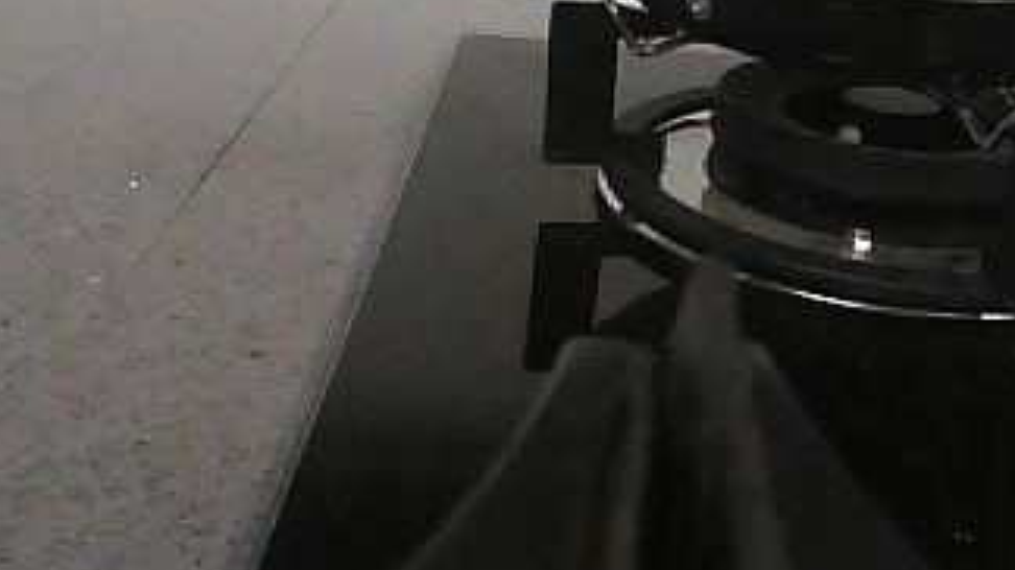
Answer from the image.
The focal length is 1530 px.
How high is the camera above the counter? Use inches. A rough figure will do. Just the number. 7
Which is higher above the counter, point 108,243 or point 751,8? point 751,8
